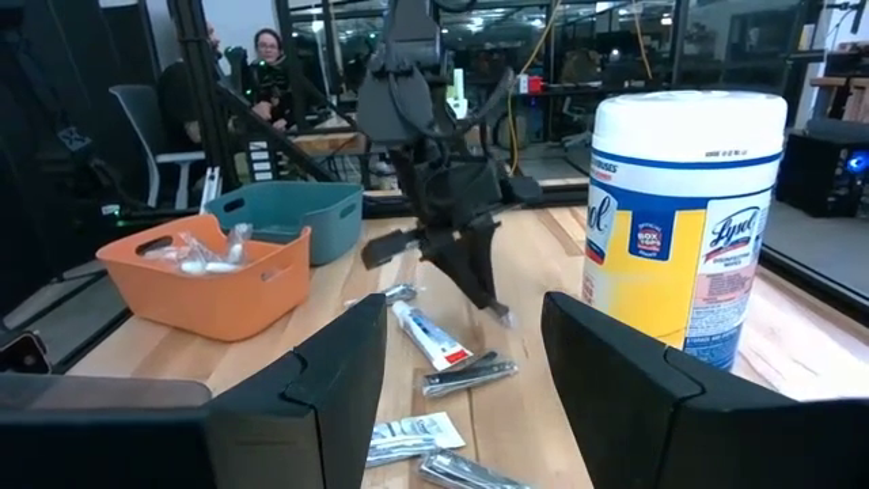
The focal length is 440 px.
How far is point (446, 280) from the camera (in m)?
0.52
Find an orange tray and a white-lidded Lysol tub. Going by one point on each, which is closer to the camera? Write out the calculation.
Orange tray: at (224, 306), depth ≈ 40.3 cm
White-lidded Lysol tub: at (686, 144), depth ≈ 23.2 cm
Depths: 23.2 < 40.3
Answer: white-lidded Lysol tub
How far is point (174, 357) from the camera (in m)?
0.41
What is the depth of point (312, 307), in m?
0.48
